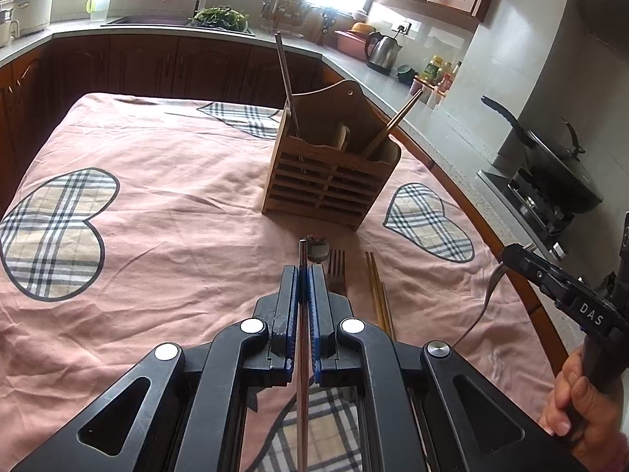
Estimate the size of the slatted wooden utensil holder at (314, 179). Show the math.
Actual size ≈ 18.8 cm
Edges: (324, 219), (349, 80)
Size in pixels = √((349 − 324)² + (219 − 80)²) = 141 px
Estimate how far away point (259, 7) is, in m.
1.443
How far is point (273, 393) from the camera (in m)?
0.197
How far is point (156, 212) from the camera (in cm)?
30.2
